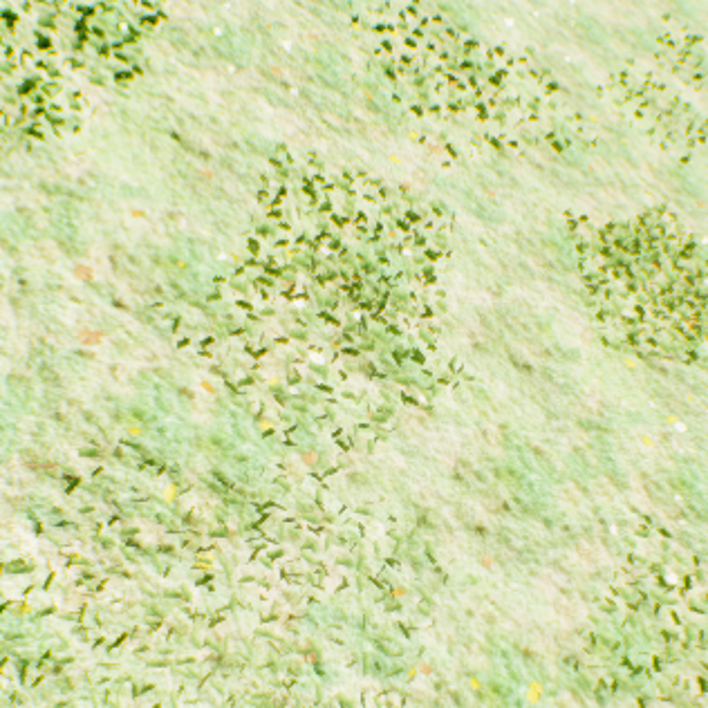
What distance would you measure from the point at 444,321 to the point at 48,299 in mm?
2686

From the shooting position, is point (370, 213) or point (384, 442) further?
point (370, 213)

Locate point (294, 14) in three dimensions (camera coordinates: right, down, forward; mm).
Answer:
(-504, -2946, 7153)

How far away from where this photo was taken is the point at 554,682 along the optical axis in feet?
13.0

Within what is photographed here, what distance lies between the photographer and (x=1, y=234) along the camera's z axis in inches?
182

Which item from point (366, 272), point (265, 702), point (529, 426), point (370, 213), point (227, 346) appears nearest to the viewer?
point (265, 702)

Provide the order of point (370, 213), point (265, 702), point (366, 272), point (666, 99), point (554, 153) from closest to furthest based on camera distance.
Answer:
point (265, 702) → point (366, 272) → point (370, 213) → point (554, 153) → point (666, 99)

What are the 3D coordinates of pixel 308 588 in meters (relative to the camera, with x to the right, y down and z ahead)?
(-0.25, 1.32, 3.84)

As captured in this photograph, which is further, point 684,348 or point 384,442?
point 684,348

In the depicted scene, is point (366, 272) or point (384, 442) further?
point (366, 272)

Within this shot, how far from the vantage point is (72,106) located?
5445 mm

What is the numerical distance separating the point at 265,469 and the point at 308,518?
1.30 feet

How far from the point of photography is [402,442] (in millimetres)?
4653

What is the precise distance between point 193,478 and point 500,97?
532cm

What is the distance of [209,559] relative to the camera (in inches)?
146

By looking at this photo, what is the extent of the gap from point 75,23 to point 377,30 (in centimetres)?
278

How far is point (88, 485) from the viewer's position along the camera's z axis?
3.76m

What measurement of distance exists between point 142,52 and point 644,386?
15.4 feet

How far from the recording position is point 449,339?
536cm

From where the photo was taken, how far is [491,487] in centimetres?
467

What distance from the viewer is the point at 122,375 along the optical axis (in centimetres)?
429

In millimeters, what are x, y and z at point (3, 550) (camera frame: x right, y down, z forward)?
(-1715, 985, 3476)

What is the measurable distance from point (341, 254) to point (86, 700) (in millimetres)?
3476
